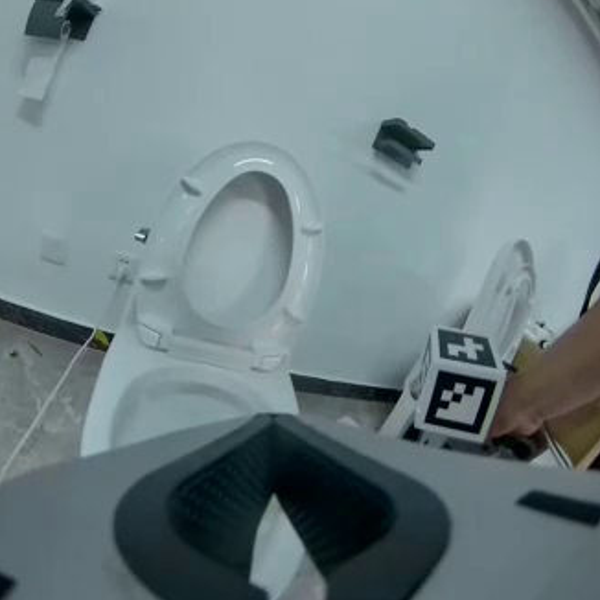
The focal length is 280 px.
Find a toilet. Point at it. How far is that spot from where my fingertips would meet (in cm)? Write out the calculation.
Where the fingertips would meet: at (296, 407), depth ≈ 11.0 cm
Toilet: at (230, 265), depth ≈ 59.3 cm
Ahead = object depth − fingertip depth = 59.3 − 11.0 = 48.3 cm
Right of the fingertips ≈ -10.7 cm
Down from the fingertips ≈ -8.3 cm
Straight-line distance = √(ahead² + right² + down²) = √(48.3² + (-10.7)² + (-8.3)²) = 50.2 cm
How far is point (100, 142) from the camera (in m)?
0.698
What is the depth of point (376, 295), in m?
1.081
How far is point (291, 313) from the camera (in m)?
0.578
